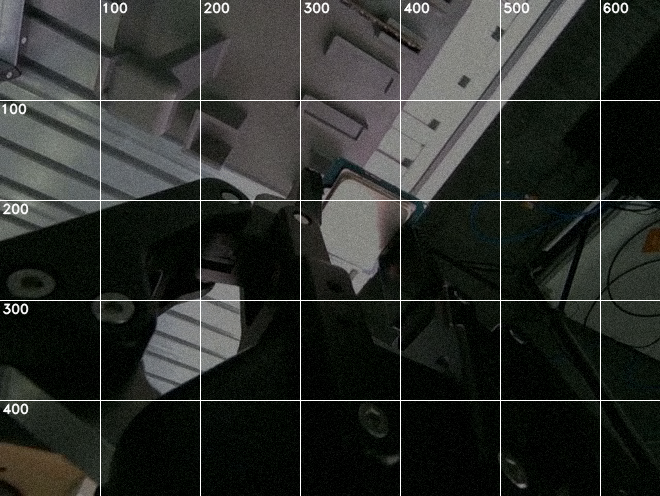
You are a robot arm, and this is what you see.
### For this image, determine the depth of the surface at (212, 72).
In this image, the depth of the surface at (212, 72) is roughly 314 mm.

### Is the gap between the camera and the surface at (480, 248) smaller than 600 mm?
no

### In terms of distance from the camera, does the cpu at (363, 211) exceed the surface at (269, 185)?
no

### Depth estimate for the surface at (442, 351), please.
The distance from the camera to the surface at (442, 351) comes out to 99 mm.

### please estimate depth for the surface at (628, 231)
From where the picture was taken, the surface at (628, 231) is about 1217 mm away.

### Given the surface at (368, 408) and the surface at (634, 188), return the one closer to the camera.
Of the surface at (368, 408) and the surface at (634, 188), the camera is closer to the surface at (368, 408).

